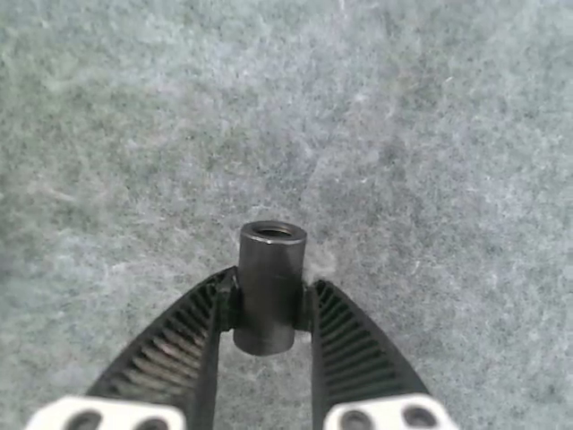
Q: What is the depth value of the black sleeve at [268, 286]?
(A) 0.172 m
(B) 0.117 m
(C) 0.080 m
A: B
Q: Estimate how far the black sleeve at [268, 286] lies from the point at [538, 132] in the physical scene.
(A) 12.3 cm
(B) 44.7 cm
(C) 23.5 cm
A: A
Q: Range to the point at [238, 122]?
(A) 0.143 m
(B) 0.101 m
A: A
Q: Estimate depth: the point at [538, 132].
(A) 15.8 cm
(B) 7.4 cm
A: A
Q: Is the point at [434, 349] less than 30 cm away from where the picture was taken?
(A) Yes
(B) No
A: A
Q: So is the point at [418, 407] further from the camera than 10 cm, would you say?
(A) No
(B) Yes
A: A
